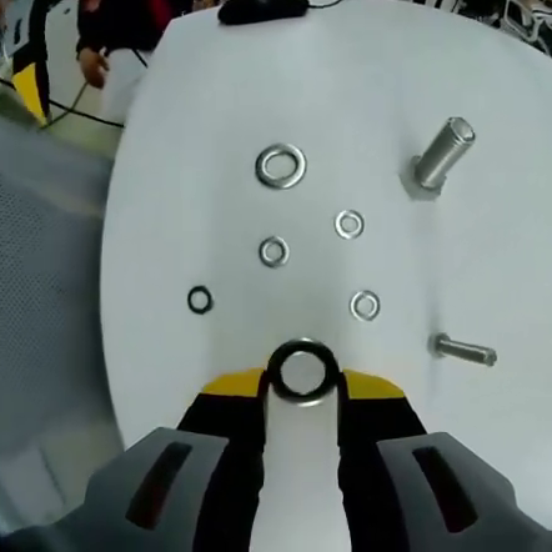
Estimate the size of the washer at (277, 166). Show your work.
Real span ≈ 3.4 cm
Opposite edges: (256, 166), (305, 166)
Span in pixels = 305 - 256 = 49 px
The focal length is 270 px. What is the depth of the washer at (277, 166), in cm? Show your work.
Distance from the camera = focal length * real span / span in pixels = 270 * 3.4 / 49 = 18.7 cm
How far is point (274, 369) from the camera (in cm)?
12.4
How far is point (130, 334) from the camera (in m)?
0.164
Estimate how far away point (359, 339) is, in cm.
15.5
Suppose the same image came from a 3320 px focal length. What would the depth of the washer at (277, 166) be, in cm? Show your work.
Distance from the camera = focal length * real span / span in pixels = 3320 * 3.4 / 49 = 230.4 cm
